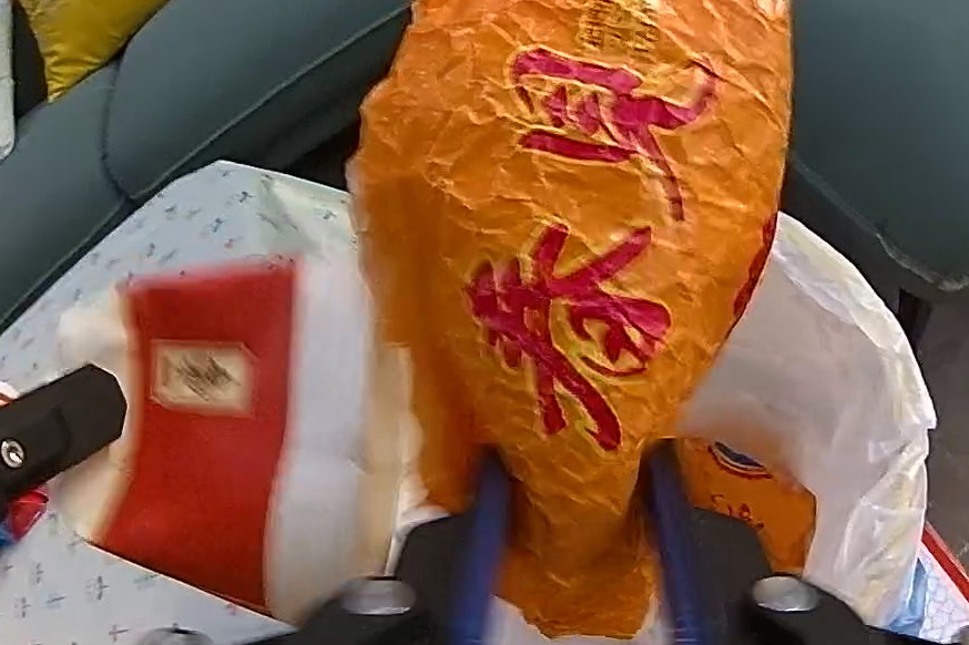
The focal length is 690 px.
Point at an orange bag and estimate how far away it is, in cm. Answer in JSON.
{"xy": [567, 170], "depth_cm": 10.8}
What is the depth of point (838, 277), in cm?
26.1
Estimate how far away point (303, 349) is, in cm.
13.6
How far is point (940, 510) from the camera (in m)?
0.60
